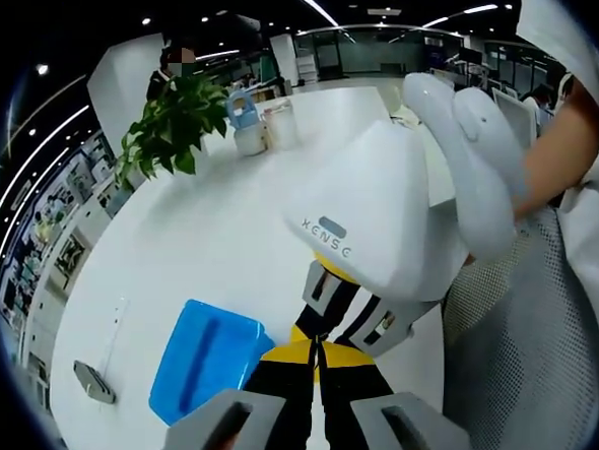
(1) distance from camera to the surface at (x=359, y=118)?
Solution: 69.0 cm
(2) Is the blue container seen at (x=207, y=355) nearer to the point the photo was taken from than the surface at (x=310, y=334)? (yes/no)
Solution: no
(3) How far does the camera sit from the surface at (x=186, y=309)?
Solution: 23.4 cm
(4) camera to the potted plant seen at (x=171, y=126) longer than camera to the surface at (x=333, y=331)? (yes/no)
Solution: yes
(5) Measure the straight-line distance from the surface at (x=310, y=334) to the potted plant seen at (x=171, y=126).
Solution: 50.5 cm
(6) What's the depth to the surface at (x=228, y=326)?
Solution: 24.7 cm
